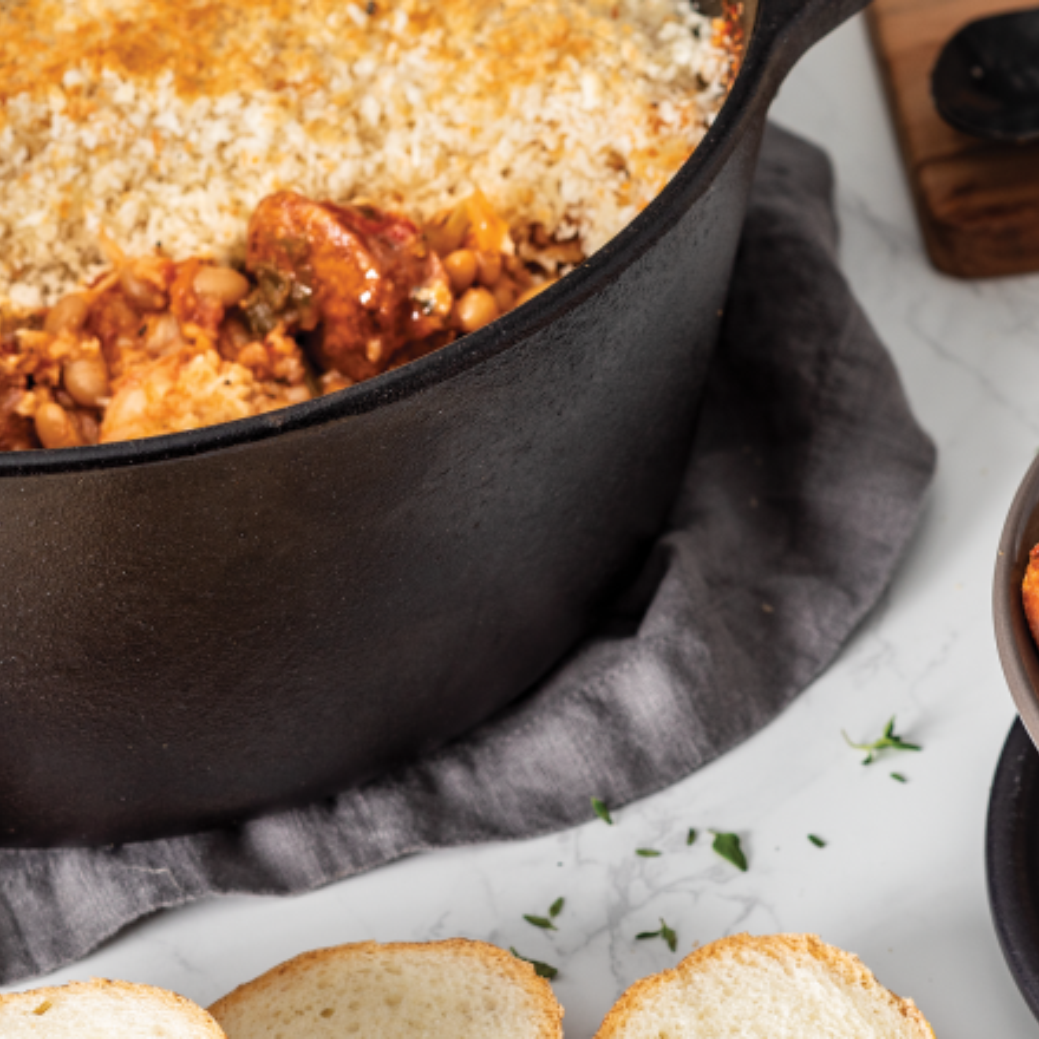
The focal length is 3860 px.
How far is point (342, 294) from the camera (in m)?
0.769
